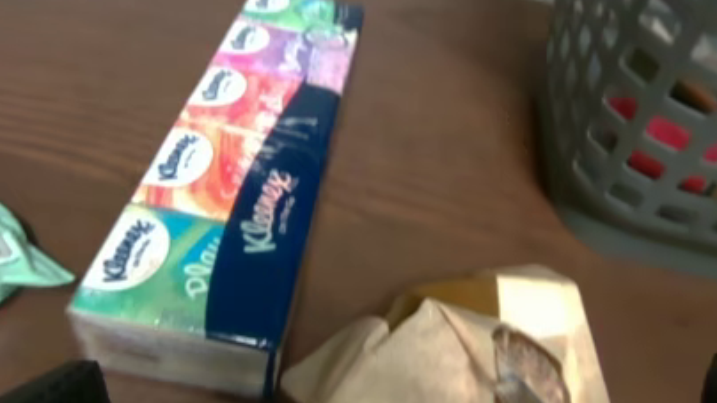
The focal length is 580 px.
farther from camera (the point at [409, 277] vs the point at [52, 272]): point at [409, 277]
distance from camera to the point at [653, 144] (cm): 27.0
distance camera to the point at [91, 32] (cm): 39.9
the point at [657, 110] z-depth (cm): 26.0
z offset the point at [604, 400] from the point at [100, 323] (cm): 3.9
